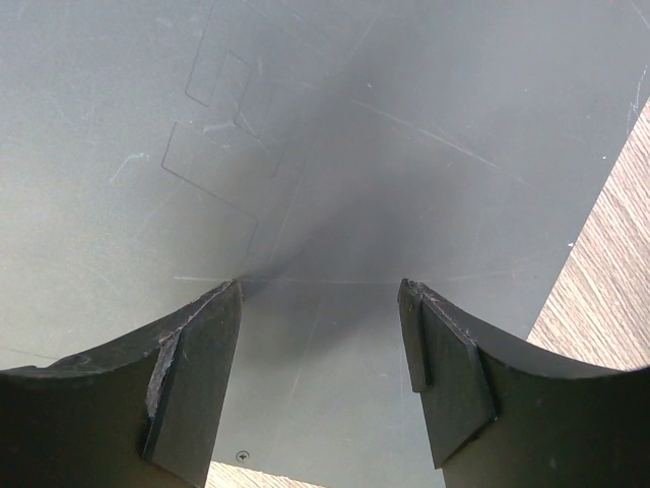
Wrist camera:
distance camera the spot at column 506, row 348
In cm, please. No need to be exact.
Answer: About 8cm
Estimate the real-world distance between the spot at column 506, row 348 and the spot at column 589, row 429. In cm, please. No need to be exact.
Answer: About 3cm
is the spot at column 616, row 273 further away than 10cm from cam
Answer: Yep
